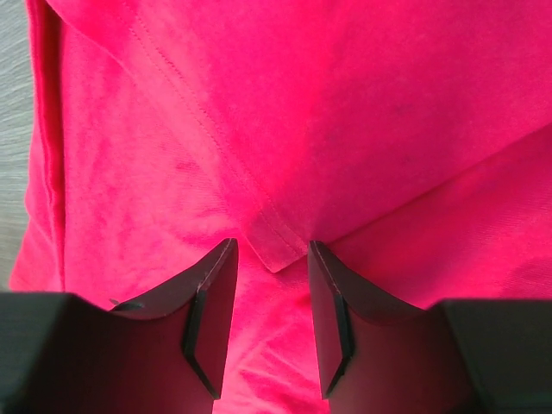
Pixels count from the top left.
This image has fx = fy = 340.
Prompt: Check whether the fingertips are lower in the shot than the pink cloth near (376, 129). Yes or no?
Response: Yes

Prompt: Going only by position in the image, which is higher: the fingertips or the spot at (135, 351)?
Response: The fingertips

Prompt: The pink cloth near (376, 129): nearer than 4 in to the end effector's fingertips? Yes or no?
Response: Yes

